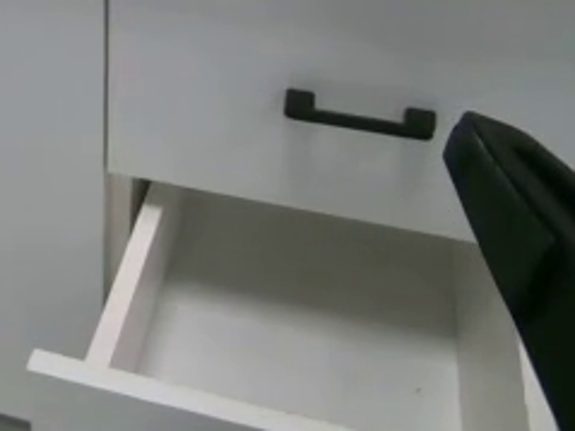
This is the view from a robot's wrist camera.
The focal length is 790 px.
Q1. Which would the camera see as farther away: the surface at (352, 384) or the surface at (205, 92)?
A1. The surface at (352, 384).

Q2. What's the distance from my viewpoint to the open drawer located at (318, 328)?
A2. ~78.3 centimeters.

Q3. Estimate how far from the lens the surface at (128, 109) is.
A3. ~59.5 centimeters.

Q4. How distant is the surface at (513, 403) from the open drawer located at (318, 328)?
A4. ~20.0 centimeters.

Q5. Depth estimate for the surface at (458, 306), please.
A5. ~81.7 centimeters.

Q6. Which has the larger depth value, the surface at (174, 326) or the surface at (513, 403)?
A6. The surface at (174, 326).

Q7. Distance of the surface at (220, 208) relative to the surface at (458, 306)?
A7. ~25.0 centimeters.

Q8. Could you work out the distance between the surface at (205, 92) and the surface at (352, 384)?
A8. ~31.3 centimeters.

